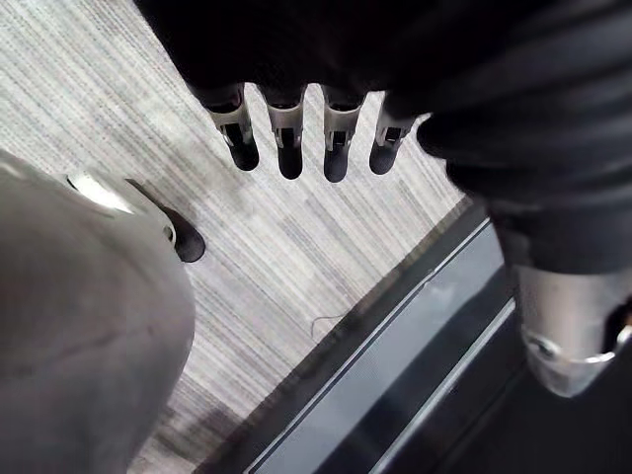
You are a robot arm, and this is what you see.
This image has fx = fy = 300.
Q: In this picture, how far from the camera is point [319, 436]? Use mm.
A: about 503 millimetres
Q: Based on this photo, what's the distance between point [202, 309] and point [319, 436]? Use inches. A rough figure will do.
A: about 12 inches
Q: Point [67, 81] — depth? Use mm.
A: about 456 millimetres
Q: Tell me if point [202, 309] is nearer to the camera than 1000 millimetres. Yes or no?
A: yes
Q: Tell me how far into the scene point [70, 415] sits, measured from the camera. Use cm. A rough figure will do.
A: about 13 centimetres
